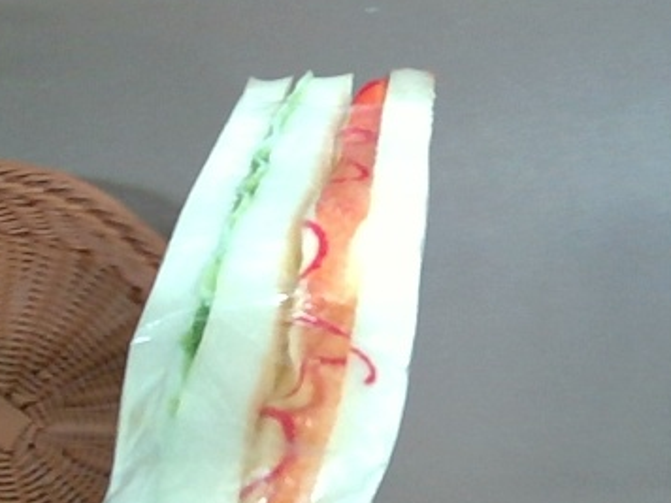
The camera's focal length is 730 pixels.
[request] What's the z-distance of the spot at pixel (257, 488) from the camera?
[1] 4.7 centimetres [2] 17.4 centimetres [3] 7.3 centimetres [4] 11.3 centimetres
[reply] [4]
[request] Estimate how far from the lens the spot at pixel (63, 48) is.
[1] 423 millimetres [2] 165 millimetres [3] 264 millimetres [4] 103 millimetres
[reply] [1]
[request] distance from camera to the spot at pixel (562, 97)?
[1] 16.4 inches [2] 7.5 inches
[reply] [1]
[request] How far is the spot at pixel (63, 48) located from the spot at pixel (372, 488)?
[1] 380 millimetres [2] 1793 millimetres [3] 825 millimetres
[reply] [1]
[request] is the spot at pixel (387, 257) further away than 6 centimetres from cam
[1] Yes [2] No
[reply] [1]
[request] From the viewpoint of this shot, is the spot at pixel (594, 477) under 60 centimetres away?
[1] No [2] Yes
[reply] [2]
